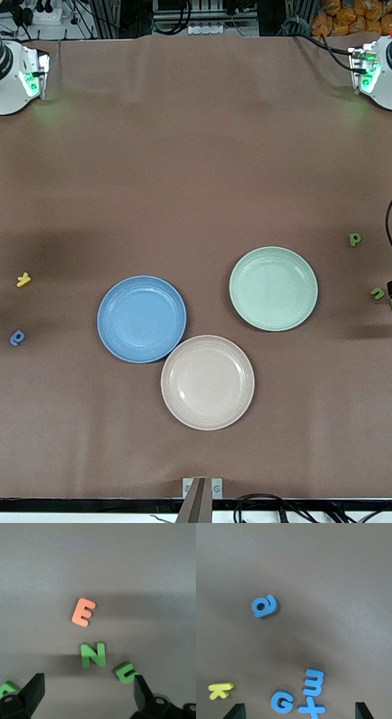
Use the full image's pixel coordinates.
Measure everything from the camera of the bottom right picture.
The distance from the fingertips to the yellow letter at pixel 220,689 is 6.1in.
